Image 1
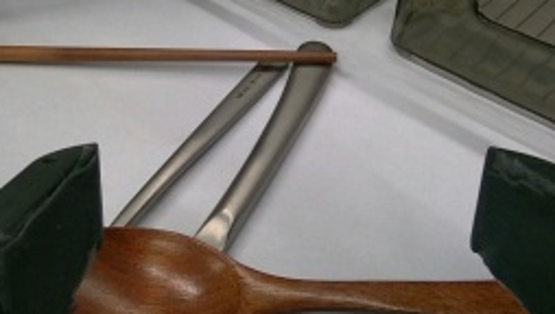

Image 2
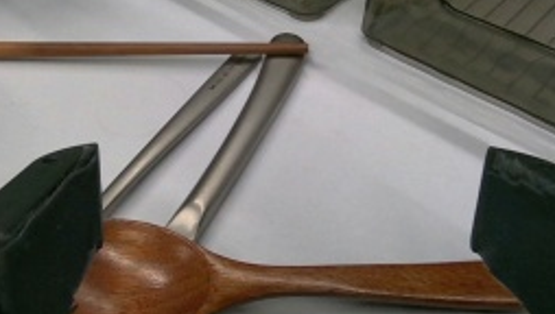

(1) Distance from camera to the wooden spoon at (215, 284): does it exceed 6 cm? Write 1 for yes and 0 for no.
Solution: 1
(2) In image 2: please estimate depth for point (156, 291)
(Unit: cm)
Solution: 12.8 cm.
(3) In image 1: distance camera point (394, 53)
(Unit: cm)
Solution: 22.5 cm.
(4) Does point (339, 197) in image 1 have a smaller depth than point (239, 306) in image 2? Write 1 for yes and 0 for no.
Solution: 0
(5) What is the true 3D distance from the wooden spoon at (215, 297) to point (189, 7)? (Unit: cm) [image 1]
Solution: 17.8 cm.
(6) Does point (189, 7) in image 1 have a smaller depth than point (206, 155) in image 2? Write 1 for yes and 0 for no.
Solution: 0
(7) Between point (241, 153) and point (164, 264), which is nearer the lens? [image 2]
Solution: Point (164, 264).
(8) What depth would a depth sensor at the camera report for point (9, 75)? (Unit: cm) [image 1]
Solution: 22.3 cm.
